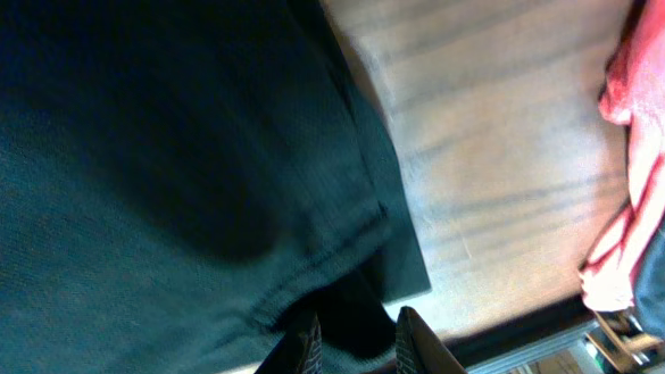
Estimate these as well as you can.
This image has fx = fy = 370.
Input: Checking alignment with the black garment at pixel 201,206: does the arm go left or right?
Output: left
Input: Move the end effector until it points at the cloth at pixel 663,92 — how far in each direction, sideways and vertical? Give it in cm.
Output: right: 8.3cm and up: 5.7cm
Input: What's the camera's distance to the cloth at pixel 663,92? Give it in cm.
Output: 9.9cm
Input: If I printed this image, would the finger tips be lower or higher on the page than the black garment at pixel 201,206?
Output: lower
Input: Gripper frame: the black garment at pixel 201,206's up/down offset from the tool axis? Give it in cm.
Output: up: 3.2cm
